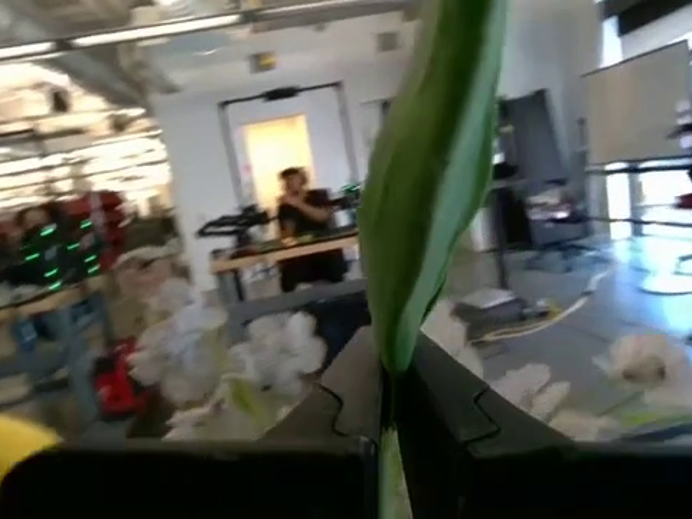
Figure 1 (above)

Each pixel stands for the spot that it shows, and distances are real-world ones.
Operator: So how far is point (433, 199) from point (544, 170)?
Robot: About 4.57m apart.
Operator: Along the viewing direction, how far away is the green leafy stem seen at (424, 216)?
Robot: The camera is 0.08m from the green leafy stem seen at (424, 216).
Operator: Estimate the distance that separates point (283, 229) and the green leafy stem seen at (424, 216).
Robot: Best guess: 3.07m.
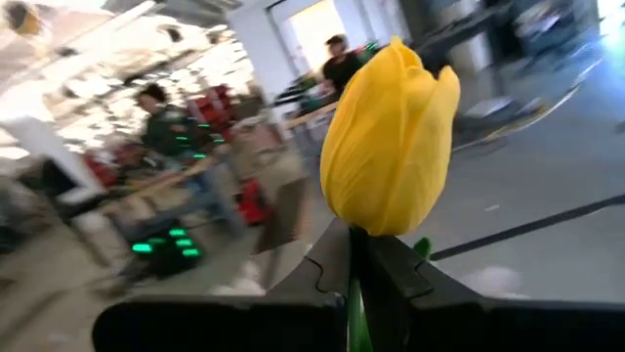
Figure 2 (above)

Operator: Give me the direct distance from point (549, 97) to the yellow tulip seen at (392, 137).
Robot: It's about 3.77m.
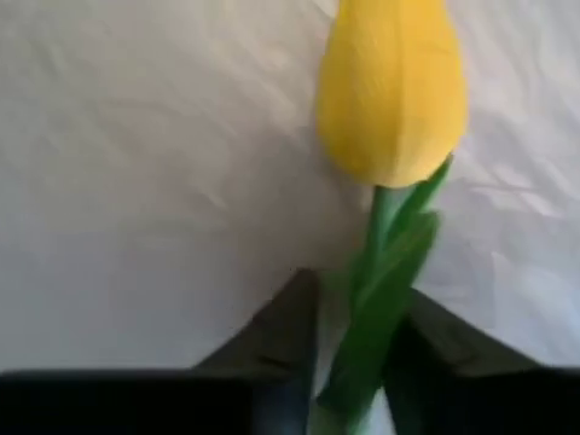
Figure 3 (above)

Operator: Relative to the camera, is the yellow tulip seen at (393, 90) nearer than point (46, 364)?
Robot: yes
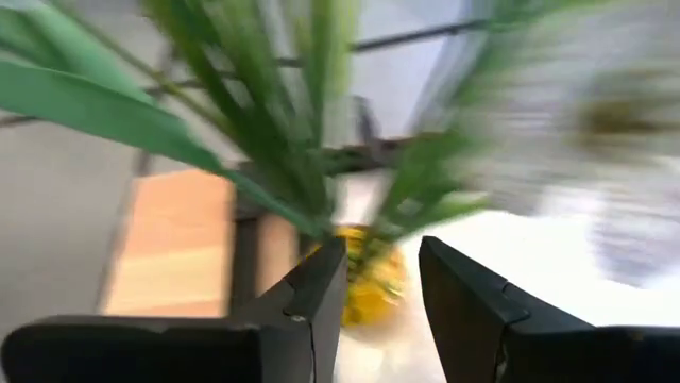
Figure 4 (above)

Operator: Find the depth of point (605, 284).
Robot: Point (605, 284) sits about 0.25m away.
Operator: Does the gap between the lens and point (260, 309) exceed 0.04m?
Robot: yes
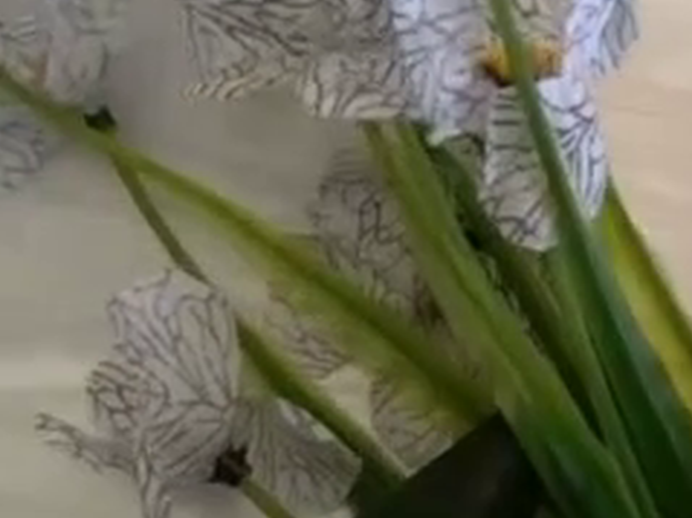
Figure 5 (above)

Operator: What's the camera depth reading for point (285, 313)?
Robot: That's 0.12m.
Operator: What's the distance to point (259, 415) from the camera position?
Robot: 0.12m from the camera.
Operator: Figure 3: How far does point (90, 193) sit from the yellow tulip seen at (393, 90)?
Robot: Best guess: 0.08m.
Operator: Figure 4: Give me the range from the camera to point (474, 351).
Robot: It's roughly 0.07m from the lens.
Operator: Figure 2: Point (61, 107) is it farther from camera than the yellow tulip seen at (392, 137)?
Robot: yes
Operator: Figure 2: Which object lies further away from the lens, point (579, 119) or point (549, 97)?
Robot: The farther one is point (549, 97).
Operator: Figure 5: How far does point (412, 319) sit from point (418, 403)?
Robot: Roughly 0.01m.
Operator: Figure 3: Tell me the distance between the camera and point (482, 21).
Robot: Somewhere near 0.10m.
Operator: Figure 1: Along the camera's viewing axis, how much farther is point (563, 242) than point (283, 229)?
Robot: My estimate is 1.29m.
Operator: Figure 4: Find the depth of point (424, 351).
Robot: Estimated at 0.24m.
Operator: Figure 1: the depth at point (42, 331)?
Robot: Estimated at 2.74m.
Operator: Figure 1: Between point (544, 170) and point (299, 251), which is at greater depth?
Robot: Point (544, 170).
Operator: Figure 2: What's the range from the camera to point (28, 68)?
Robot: Approximately 3.50m.
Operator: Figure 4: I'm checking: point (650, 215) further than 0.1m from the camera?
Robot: yes
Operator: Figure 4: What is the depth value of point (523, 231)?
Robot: The depth is 0.27m.
